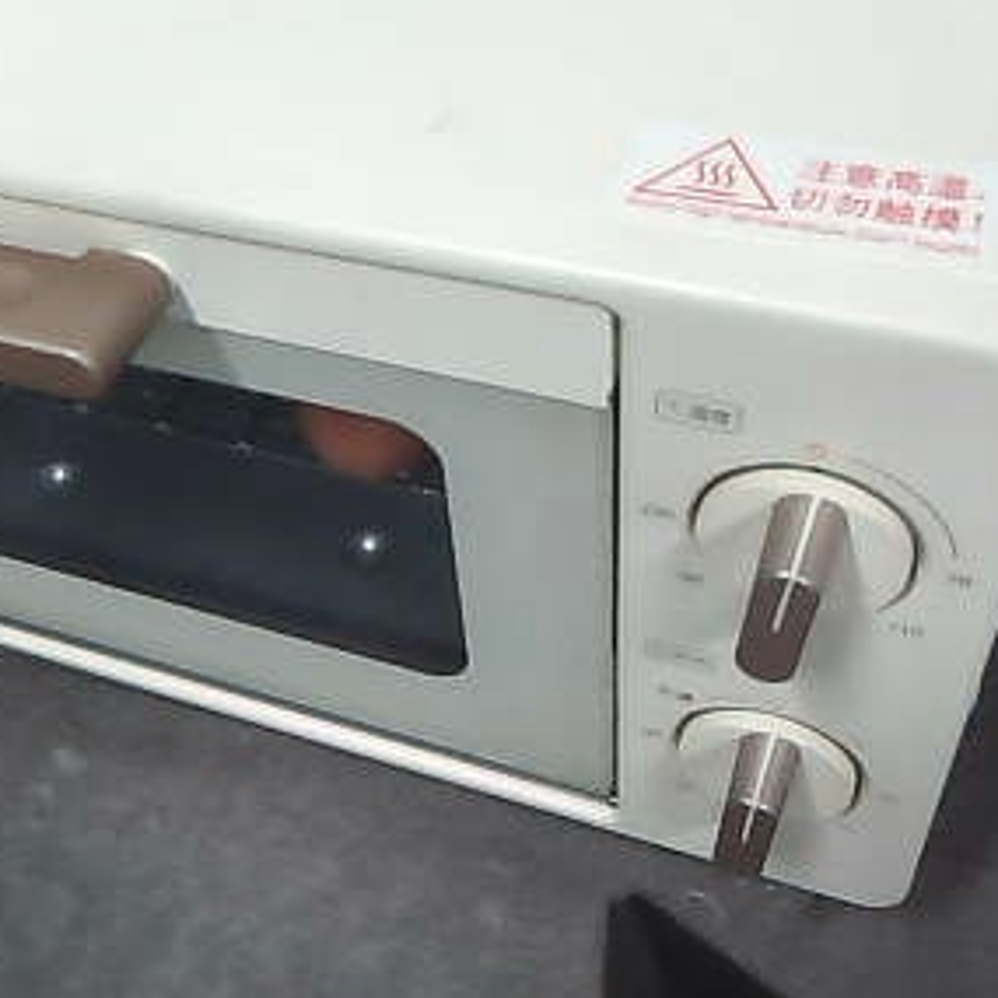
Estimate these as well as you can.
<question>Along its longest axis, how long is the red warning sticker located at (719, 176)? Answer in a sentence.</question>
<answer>It's about 2.1 in long.</answer>
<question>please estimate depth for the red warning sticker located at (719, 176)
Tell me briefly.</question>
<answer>9.5 in, roughly.</answer>
